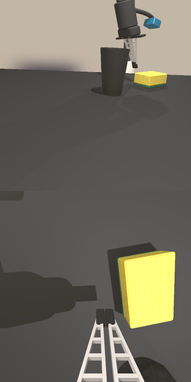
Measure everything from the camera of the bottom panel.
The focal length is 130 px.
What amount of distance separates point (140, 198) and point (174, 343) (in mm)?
239

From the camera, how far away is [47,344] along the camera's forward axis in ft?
0.685

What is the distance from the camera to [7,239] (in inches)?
6.21

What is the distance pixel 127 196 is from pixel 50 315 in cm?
18.7

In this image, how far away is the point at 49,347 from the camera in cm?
21.1

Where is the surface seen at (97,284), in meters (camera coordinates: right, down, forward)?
(0.002, -0.003, 0.186)

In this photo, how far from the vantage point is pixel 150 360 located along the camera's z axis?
9.46 inches

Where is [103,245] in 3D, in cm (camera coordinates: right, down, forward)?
(1.0, -5.4, 17.0)

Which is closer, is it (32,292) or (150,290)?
(150,290)

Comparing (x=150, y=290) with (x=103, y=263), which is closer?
(x=150, y=290)

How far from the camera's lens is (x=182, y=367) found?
0.832 ft

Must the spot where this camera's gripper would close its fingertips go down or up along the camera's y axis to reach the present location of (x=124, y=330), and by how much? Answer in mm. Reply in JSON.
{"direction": "down", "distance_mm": 44}

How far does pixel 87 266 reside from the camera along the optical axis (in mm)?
176

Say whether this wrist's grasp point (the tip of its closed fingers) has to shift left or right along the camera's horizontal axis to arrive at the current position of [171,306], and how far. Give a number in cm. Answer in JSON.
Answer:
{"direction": "right", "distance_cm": 8.5}

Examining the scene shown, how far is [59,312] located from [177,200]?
0.215 metres

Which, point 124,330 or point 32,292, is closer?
point 32,292

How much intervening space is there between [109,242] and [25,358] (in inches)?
8.78

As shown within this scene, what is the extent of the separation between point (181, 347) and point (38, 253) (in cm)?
28.7

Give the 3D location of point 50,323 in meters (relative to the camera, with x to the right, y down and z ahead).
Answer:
(-0.068, 0.056, 0.198)

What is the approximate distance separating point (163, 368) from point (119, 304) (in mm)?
154

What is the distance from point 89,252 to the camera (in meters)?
0.171

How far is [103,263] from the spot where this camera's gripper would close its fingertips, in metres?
0.066

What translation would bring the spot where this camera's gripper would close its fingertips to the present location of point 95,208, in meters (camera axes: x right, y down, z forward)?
(-0.010, -0.121, 0.008)

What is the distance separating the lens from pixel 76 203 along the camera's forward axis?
0.501 ft

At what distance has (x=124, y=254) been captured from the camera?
176 millimetres
